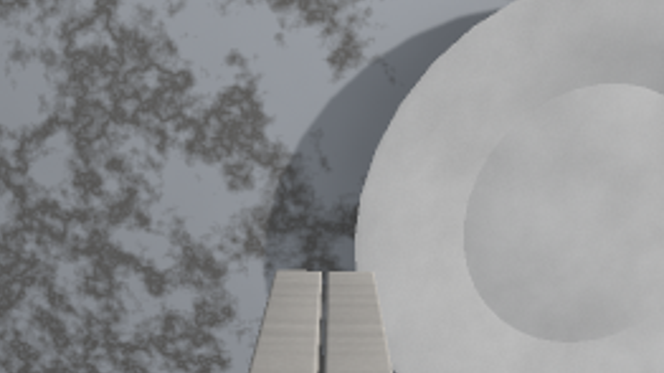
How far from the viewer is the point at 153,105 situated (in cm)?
25.1

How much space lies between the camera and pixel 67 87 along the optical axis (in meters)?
0.247

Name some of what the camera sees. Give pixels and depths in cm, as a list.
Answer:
- plate [589, 206]: 26.5 cm

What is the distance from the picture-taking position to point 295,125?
10.04 inches

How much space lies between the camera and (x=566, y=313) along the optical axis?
0.930 ft

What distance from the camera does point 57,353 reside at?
0.291 meters
